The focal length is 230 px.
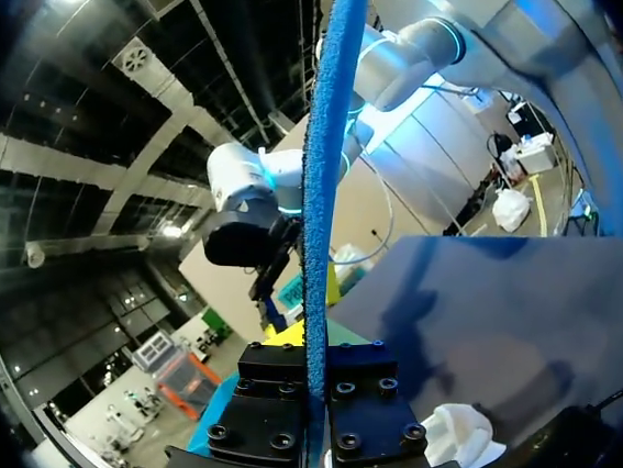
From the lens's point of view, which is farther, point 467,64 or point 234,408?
point 467,64

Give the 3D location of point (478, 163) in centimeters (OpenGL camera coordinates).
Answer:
(192.4, 81.8, -208.7)

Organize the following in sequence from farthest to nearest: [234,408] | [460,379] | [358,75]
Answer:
[358,75], [460,379], [234,408]

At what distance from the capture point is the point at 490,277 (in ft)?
1.199

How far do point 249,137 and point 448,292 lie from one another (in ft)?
27.507

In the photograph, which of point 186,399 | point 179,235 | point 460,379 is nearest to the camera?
point 460,379

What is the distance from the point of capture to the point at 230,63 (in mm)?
4500

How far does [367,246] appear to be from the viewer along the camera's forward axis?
215.4cm

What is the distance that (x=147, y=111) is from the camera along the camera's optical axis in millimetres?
4095

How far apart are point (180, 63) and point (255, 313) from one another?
5.492 m

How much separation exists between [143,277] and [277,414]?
32.543 ft

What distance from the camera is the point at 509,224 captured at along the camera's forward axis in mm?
1281

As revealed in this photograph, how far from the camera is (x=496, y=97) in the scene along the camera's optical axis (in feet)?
5.245

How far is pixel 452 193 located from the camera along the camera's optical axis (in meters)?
2.117

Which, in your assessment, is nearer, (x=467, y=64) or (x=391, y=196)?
(x=467, y=64)

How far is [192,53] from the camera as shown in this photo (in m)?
3.617

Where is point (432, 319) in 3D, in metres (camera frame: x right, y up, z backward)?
(0.261, -0.186, -0.432)

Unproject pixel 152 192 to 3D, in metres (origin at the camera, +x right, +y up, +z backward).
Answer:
(-4.857, 1.235, -5.792)

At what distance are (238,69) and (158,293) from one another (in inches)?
319.41

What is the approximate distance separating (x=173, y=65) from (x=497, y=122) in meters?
6.131

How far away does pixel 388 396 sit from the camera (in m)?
0.060

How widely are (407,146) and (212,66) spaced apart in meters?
5.369

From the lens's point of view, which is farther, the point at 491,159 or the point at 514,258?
the point at 491,159
